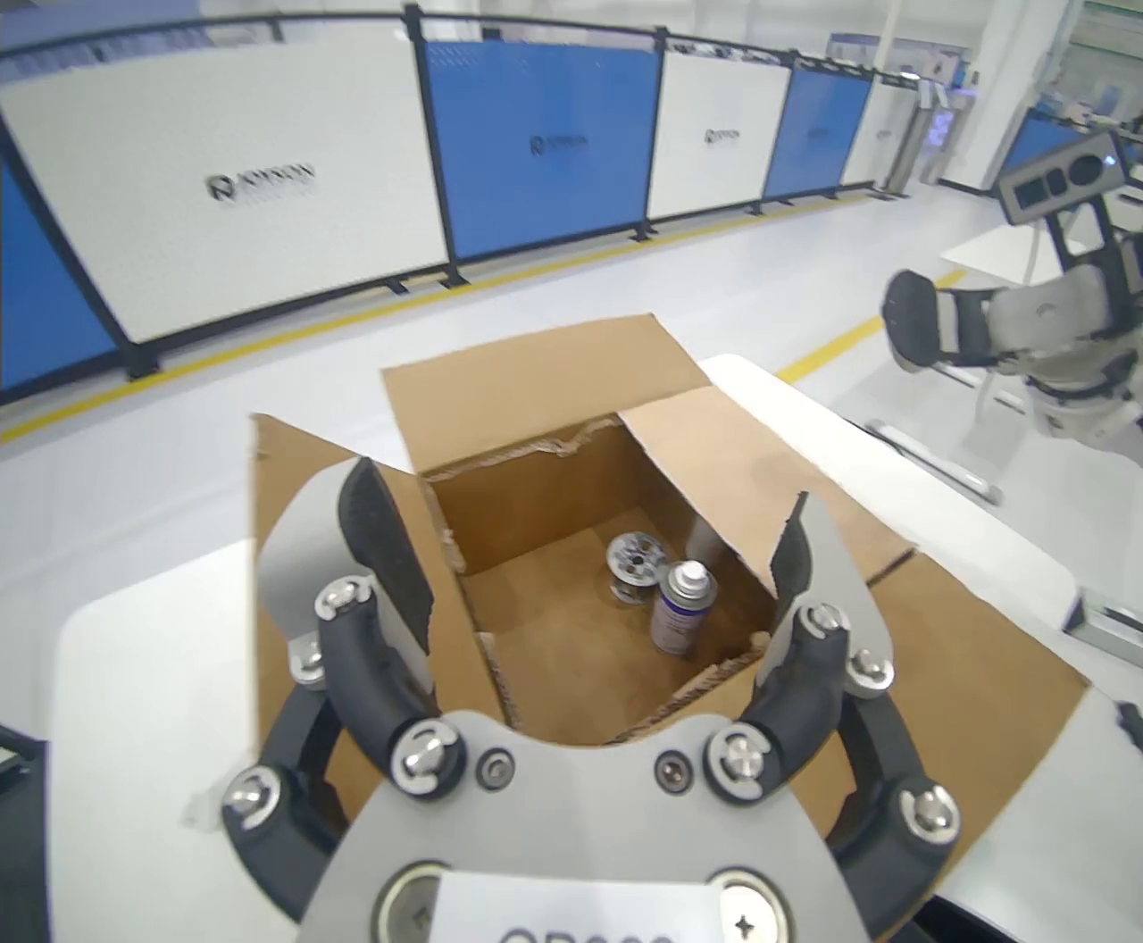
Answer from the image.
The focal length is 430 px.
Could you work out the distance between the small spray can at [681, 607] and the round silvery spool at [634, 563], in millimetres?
Somewhere around 79 millimetres.
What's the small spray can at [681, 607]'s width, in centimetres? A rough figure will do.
4 centimetres, roughly.
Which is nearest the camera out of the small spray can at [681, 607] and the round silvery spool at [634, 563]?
Looks like the small spray can.
